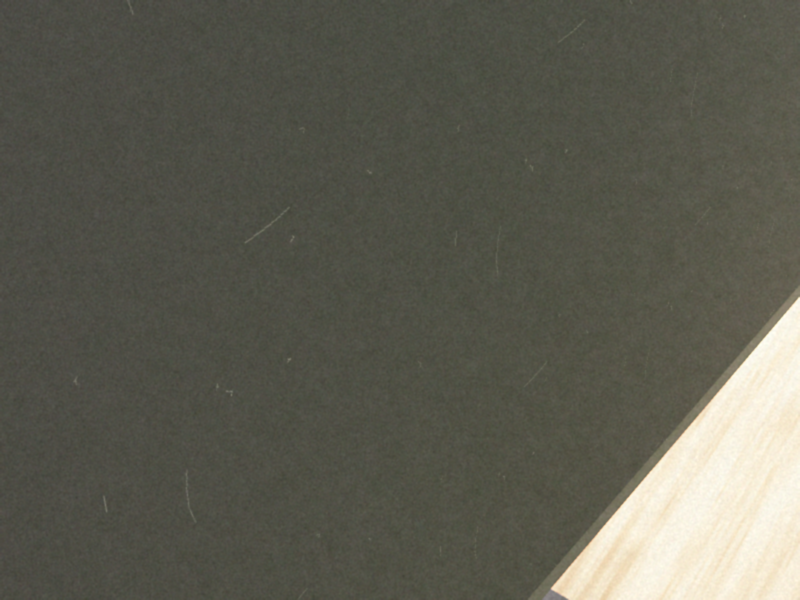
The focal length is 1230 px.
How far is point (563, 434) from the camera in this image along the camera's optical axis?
1.177 ft

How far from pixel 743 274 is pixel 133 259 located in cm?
31.6

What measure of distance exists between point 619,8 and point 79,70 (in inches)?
6.17

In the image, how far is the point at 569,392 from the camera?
349 millimetres

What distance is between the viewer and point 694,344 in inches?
17.04

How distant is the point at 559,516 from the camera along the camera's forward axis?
38.4 cm

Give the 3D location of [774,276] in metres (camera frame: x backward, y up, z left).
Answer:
(-0.487, 0.009, -0.148)

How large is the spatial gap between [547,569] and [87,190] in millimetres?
265

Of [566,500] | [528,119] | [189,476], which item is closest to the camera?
[189,476]

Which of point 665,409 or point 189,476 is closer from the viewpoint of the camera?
point 189,476

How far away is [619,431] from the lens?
0.401m

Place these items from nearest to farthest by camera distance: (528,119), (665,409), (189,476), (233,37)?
1. (233,37)
2. (189,476)
3. (528,119)
4. (665,409)

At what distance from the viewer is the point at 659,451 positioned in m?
0.451

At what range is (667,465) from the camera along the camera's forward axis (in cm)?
59.1

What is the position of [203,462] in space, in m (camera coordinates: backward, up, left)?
(-0.215, -0.028, 0.034)

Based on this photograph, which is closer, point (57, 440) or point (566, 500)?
point (57, 440)

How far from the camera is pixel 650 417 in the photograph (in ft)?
1.389

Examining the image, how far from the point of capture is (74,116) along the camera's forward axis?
161 millimetres

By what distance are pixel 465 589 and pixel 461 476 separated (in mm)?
49

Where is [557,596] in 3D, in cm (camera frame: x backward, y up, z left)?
(-51.4, -12.4, -6.6)

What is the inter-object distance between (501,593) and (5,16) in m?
0.264

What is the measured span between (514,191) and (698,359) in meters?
0.196
